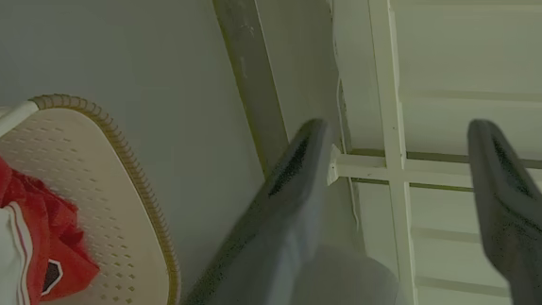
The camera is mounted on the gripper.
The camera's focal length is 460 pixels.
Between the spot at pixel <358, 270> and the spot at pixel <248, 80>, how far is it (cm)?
approx. 37 centimeters

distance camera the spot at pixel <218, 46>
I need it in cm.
approx. 78 centimeters

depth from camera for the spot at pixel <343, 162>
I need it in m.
approx. 1.05 meters

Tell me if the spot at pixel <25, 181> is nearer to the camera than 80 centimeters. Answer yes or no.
yes

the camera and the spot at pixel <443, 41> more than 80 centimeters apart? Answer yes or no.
yes

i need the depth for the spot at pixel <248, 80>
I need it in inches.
approx. 32 inches

